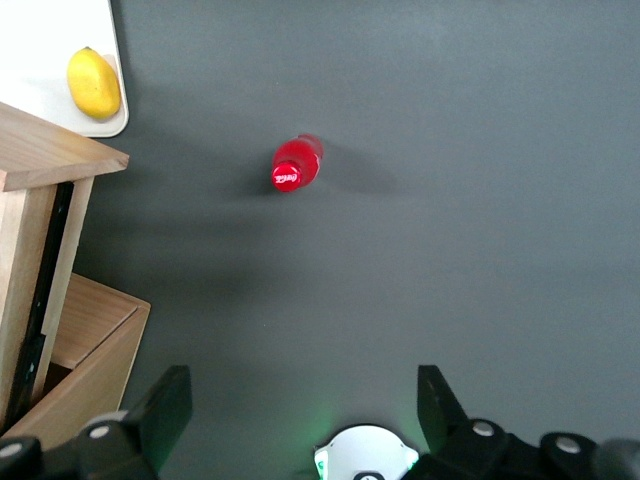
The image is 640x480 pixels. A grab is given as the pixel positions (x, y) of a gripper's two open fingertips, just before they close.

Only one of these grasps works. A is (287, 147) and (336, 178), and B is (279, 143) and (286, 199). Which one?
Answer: B

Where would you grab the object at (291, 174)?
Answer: [[270, 153], [319, 186]]

